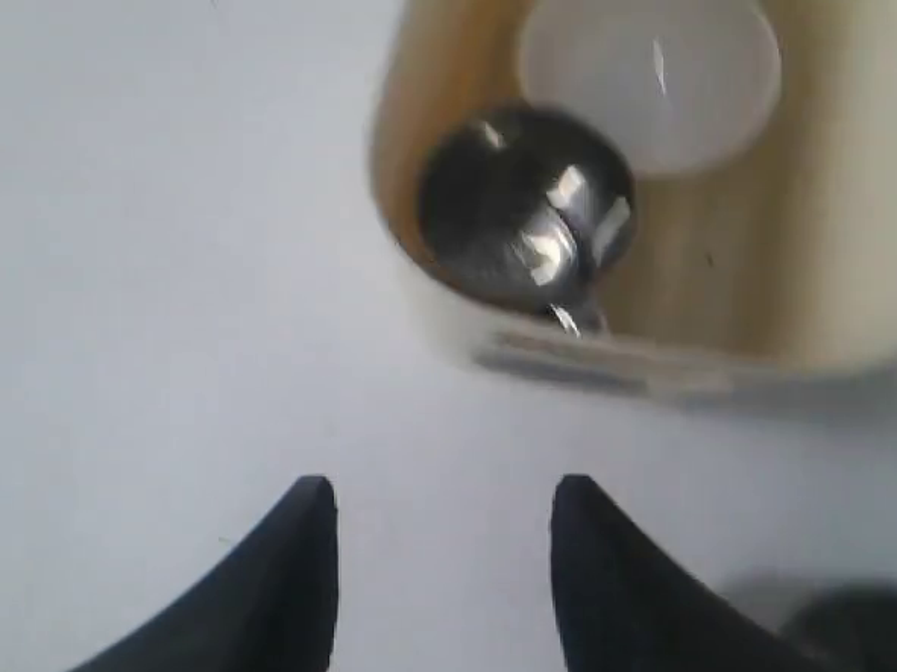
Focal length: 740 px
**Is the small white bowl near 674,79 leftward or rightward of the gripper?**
right

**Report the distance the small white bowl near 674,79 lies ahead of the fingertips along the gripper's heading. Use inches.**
11.3

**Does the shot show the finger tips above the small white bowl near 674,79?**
no

